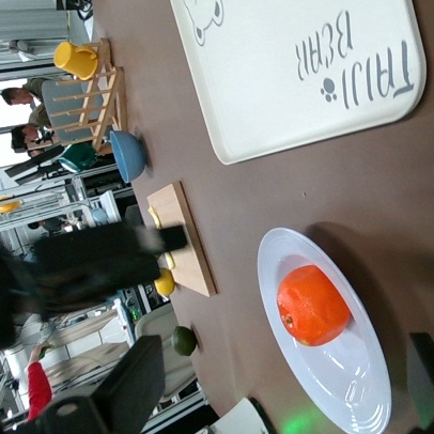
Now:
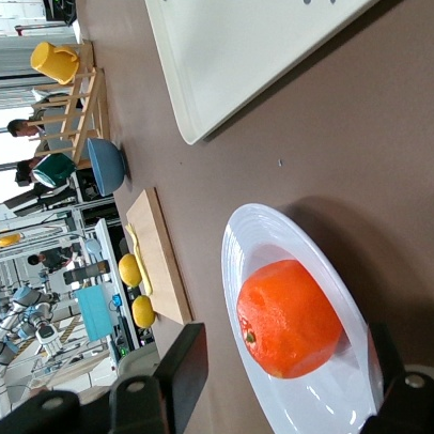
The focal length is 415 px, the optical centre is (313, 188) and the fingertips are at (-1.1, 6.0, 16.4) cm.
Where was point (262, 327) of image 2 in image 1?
[297, 314]
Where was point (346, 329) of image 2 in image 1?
[355, 317]
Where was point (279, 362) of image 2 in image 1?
[309, 337]
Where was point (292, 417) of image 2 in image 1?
[313, 371]
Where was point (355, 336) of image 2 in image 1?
[360, 320]
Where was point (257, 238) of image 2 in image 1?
[288, 250]
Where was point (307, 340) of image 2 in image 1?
[327, 322]
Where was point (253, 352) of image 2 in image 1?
[290, 329]
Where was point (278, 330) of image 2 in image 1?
[308, 316]
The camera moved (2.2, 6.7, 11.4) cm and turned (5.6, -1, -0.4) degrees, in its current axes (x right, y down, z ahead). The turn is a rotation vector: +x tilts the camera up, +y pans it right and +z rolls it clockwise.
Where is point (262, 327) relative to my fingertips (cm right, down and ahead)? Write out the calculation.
Match in image 1: (297, 314)
Lens distortion: small
With the camera's turn undone = (297, 314) rotated by (-5.6, 1, 0.4) degrees = (303, 360)
Parallax in x = 303 - 262 = 41 px
Pixels from centre = 303 - 313 = -10 px
Depth = (focal length * move right - pixels from centre * move ahead) / parallax = (415 * 2.2 - (-10) * 11.4) / 41 = (913 - (-114)) / 41 = 1027 / 41 = 25.0 cm
Right of the camera = (x - centre x) * depth / focal length = (262 - 313) * 25.0 / 415 = -3.1 cm
Down from the camera = (y - centre y) * depth / focal length = (327 - 188) * 25.0 / 415 = 8.4 cm
Offset = (right, down, depth) - fingertips = (-3.1, 8.4, 25.0) - (-1.1, 6.0, 16.4) = (-2.0, 2.4, 8.6) cm
Between the fingers? no
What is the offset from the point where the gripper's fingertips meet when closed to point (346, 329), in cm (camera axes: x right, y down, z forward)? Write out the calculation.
Match in image 1: (355, 317)
Lens distortion: small
With the camera's turn undone = (355, 317) rotated by (-5.6, 1, 0.4) degrees = (363, 364)
Parallax in y = 364 - 329 = 35 px
Pixels from centre = 364 - 188 = 176 px
Depth = (focal length * move down - pixels from centre * move ahead) / parallax = (415 * 6.7 - 176 * 11.4) / 35 = (2780.5 - 2006.4) / 35 = 774.1 / 35 = 22.1 cm
Right of the camera = (x - centre x) * depth / focal length = (346 - 313) * 22.1 / 415 = 1.8 cm
Down from the camera = (y - centre y) * depth / focal length = (329 - 188) * 22.1 / 415 = 7.5 cm
Offset = (right, down, depth) - fingertips = (1.8, 7.5, 22.1) - (-1.1, 6.0, 16.4) = (2.9, 1.5, 5.7) cm
Between the fingers? no
